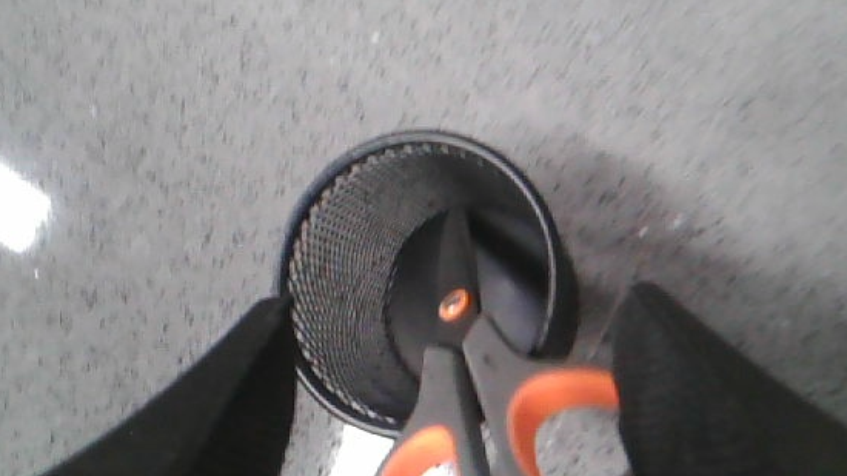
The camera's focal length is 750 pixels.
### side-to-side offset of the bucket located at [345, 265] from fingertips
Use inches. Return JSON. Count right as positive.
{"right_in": -1.5}

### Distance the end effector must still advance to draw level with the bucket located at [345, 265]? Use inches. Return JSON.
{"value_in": 5.4}

